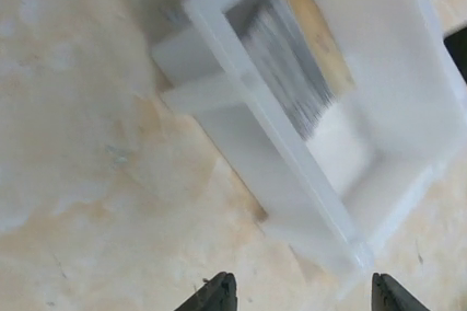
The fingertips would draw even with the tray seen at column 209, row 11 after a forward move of 8.6 centimetres.
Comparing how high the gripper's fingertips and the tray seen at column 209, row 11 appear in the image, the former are lower.
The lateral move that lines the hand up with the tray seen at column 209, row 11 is 3.4 centimetres left.
